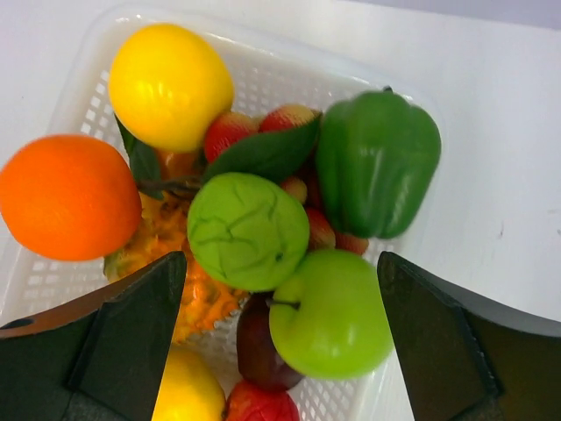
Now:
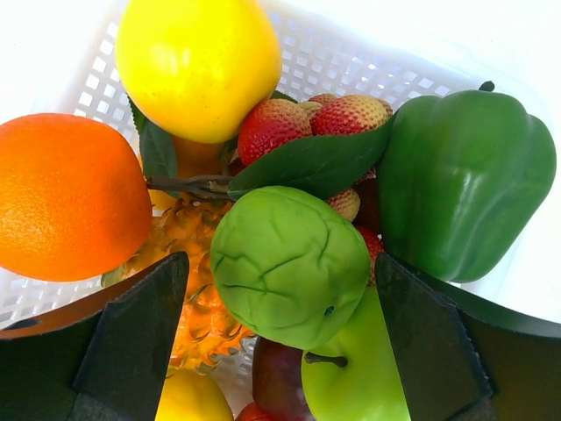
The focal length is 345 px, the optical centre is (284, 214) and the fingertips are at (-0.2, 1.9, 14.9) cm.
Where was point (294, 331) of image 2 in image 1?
[254, 270]
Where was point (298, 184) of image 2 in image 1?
[253, 172]
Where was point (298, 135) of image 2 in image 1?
[247, 135]
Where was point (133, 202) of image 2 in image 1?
[126, 195]
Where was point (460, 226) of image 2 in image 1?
[373, 191]
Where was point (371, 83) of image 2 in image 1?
[307, 98]
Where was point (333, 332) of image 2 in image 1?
[285, 277]
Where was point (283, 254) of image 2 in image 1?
[243, 211]
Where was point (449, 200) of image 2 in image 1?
[361, 170]
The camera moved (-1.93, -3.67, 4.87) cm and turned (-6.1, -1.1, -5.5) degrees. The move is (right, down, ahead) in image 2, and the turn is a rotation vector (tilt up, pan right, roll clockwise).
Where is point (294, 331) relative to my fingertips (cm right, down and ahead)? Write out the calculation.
In image 1: (254, 270)
Lens distortion: small
With the camera's turn undone = (254, 270) rotated by (6.1, 1.1, 5.5) degrees = (258, 230)
Shift in y = 230 - 331 = -101 px
Pixels from centre = 230 - 214 = 16 px
Depth = (focal length × move down - pixels from centre × move ahead) / shift = (345 × (-3.67) - 16 × 4.87) / (-101) = (-1266.15 - 77.92) / (-101) = -1344.07 / (-101) = 13.3 cm
Right of the camera = (x - centre x) × depth / focal length = (294 - 284) × 13.3 / 345 = 0.4 cm
Down from the camera = (y - centre y) × depth / focal length = (331 - 214) × 13.3 / 345 = 4.5 cm
From the fingertips = (right, down, depth) - fingertips = (0.4, 4.5, 13.3) - (-0.2, 1.9, 14.9) = (0.6, 2.6, -1.6) cm
Is that point where the fingertips would close? maybe
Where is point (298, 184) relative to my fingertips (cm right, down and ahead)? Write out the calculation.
In image 1: (253, 172)
Lens distortion: small
With the camera's turn undone = (253, 172) rotated by (6.1, 1.1, 5.5) degrees = (265, 132)
Shift in y = 132 - 184 = -52 px
Pixels from centre = 132 - 214 = -82 px
Depth = (focal length × move down - pixels from centre × move ahead) / shift = (345 × (-3.67) - (-82) × 4.87) / (-52) = (-1266.15 - (-399.34)) / (-52) = -866.81 / (-52) = 16.7 cm
Right of the camera = (x - centre x) × depth / focal length = (298 - 284) × 16.7 / 345 = 0.7 cm
Down from the camera = (y - centre y) × depth / focal length = (184 - 214) × 16.7 / 345 = -1.5 cm
From the fingertips = (right, down, depth) - fingertips = (0.7, -1.5, 16.7) - (-0.2, 1.9, 14.9) = (0.9, -3.4, 1.8) cm
Is that point where the fingertips would close? no
